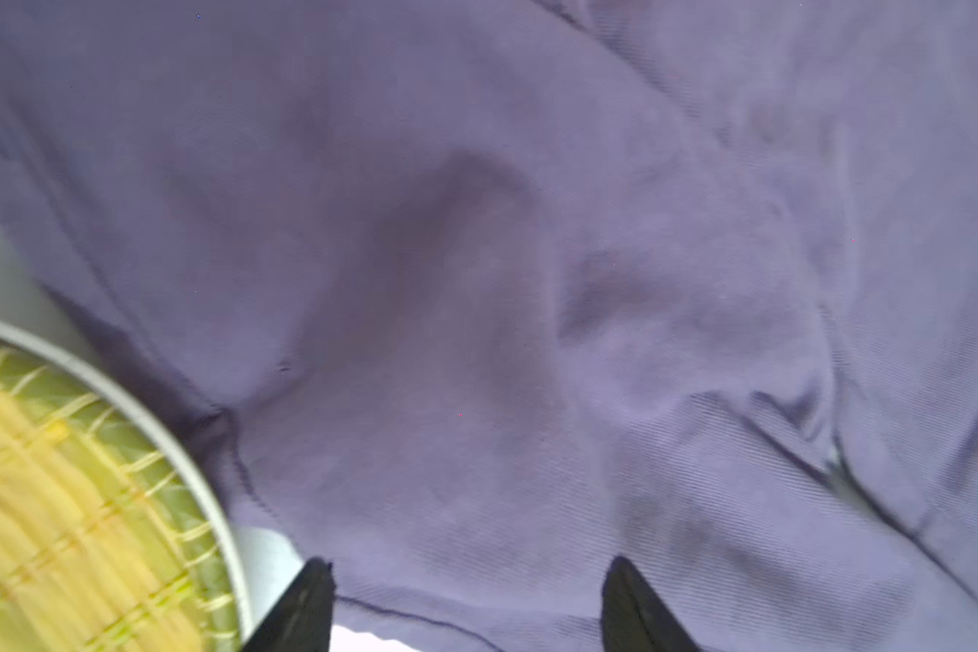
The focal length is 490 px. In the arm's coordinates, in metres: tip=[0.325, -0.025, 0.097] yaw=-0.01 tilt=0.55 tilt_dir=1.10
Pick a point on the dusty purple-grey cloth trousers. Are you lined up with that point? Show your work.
Dusty purple-grey cloth trousers: at (548, 200)
Where the gripper would land: (402, 456)
Gap right in the picture ≈ 0.054 m
Gap up in the picture ≈ 0.087 m
Picture right, in the arm's axes = (cos(yaw), sin(yaw)) = (cos(-0.01), sin(-0.01)) = (1.000, -0.010)
Picture up, in the arm's axes = (-sin(yaw), cos(yaw)) = (0.010, 1.000)
Move = gap right * picture right + gap up * picture up = 0.054 * (1.000, -0.010) + 0.087 * (0.010, 1.000) = (0.055, 0.086) m
Goal = tip + move = (0.325, -0.025) + (0.055, 0.086) = (0.380, 0.061) m
Distance to move = sqrt(0.055^2 + 0.086^2) = 0.102 m
Lined up (within 0.02 m)? 0.102 >= 0.02, so no
